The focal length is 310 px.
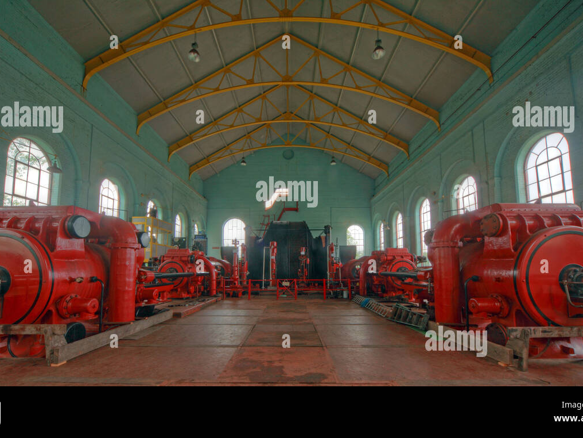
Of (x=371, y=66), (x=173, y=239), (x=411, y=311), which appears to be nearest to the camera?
(x=411, y=311)

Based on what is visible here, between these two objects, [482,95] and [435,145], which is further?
[435,145]

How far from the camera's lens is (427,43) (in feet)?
33.4

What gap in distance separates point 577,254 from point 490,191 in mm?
7704

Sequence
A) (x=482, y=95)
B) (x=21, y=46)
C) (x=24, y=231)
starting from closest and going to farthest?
(x=24, y=231) < (x=21, y=46) < (x=482, y=95)

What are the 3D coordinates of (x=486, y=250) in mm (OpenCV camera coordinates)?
(2632, 426, 4262)

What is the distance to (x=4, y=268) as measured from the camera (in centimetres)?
344

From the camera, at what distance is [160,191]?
16763mm

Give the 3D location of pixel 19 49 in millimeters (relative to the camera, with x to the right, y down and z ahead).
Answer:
(-7033, -4369, 7920)

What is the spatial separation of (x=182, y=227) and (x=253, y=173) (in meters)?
7.25

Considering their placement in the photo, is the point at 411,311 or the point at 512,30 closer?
the point at 411,311

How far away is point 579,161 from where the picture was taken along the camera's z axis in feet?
23.9

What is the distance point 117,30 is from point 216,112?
7.03 m

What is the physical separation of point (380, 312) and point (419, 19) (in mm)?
9585

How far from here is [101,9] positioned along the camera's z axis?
9.10m

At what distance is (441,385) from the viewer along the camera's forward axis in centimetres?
295

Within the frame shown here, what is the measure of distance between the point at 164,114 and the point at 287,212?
11714mm

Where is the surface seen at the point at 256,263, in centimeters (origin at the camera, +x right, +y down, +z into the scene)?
(-174, 220, 1533)

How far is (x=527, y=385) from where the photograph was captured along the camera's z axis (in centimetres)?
291

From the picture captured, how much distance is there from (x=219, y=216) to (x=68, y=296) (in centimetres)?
2041

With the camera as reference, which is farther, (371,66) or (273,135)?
(273,135)

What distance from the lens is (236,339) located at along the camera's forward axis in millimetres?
4919

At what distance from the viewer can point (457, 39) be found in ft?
33.5
